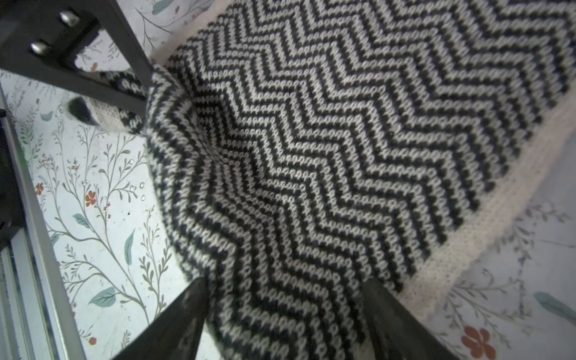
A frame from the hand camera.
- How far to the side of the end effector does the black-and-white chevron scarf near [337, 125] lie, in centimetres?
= right 3.1
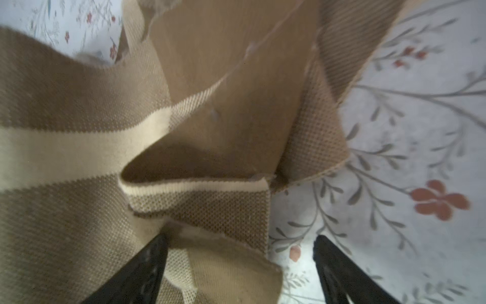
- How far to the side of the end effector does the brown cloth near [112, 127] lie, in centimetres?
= left 9.7
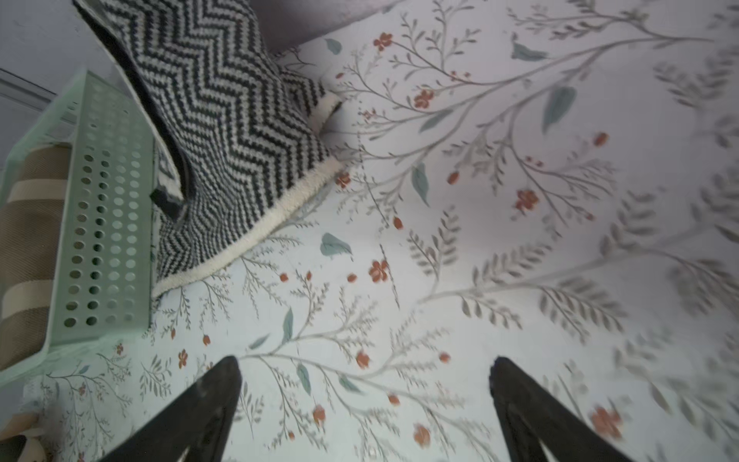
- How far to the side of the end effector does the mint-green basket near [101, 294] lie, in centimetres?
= left 28.4
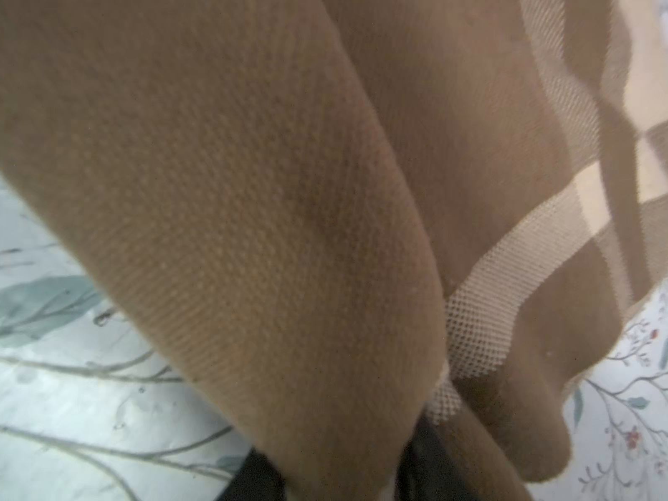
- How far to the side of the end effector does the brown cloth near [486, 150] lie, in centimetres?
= right 5.2
